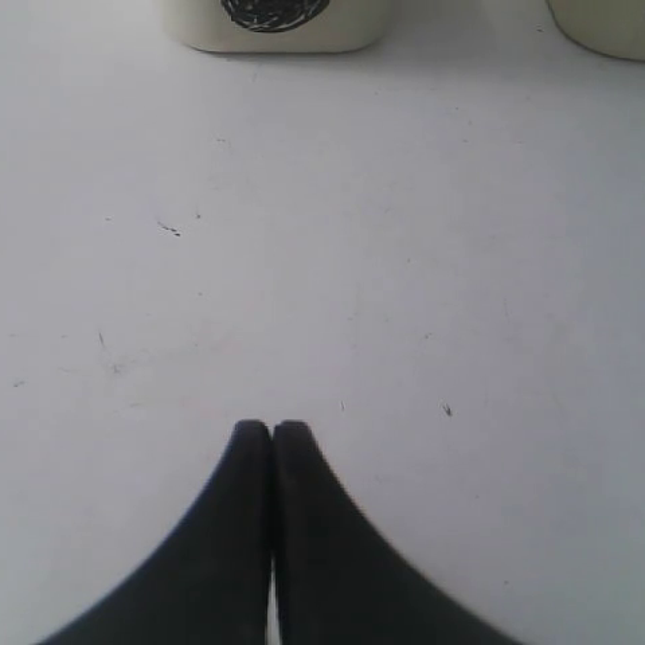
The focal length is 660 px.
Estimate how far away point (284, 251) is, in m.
0.307
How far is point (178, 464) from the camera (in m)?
0.230
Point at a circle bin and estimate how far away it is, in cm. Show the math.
Pixel: (212, 26)
Endpoints: (165, 26), (384, 26)
Size in pixels = 384 − 165 = 219 px
Real size ≈ 14.1 cm
Distance from the camera = focal length × real size ÷ size in pixels = 660 × 14.1 ÷ 219 = 42.5 cm
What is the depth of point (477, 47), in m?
0.461
